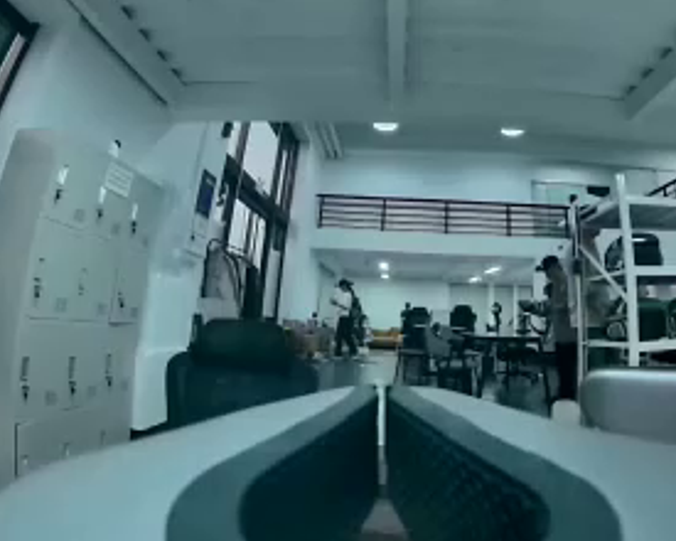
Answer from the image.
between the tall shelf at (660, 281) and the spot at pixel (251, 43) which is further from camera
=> The spot at pixel (251, 43)
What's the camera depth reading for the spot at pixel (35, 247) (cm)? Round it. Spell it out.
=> One hundred forty-four centimetres
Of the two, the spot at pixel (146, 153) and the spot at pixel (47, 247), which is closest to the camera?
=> The spot at pixel (47, 247)
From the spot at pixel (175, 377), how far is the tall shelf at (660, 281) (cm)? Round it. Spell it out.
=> Two hundred sixty-one centimetres
